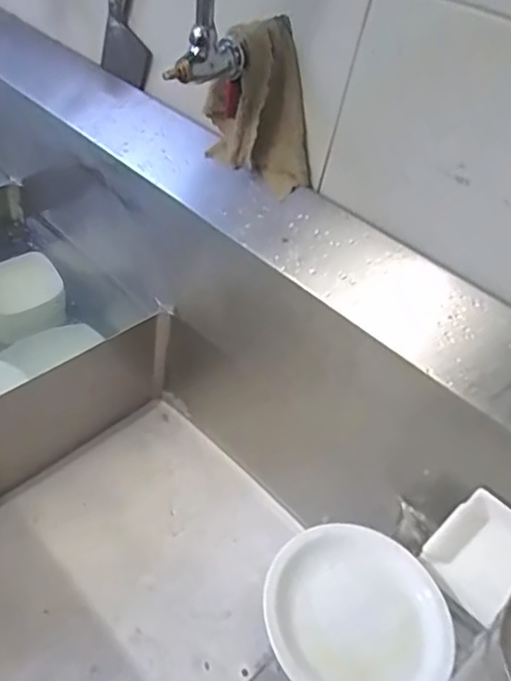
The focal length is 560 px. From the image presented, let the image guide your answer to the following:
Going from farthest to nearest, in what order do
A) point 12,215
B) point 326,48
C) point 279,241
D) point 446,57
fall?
point 12,215, point 279,241, point 326,48, point 446,57

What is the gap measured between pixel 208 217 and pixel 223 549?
477mm

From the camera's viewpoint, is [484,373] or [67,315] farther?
[67,315]

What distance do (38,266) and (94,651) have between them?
26.44 inches

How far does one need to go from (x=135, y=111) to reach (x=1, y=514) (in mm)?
627

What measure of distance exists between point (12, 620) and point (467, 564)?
1.856 ft

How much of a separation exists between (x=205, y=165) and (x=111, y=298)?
31.2cm

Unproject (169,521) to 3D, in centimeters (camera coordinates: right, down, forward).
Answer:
(-13.4, 28.0, 84.9)

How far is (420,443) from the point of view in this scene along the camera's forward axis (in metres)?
0.705

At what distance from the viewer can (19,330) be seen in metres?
0.976

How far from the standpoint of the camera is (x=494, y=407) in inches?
22.67

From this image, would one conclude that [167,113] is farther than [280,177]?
Yes

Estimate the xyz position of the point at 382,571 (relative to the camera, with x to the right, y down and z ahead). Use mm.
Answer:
(130, 241, 596)

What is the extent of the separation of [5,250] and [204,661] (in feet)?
2.559

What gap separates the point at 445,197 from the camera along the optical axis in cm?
59.6

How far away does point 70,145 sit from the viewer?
3.368 ft

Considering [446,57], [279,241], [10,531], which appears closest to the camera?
[446,57]

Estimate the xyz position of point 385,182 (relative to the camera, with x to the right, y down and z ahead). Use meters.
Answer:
(0.136, -0.169, 0.633)

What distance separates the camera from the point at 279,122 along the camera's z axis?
2.208ft

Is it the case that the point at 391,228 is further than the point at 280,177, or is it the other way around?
the point at 280,177

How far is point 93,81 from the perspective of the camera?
3.042 feet

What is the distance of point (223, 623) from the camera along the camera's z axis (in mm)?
747

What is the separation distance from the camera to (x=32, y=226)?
1063mm
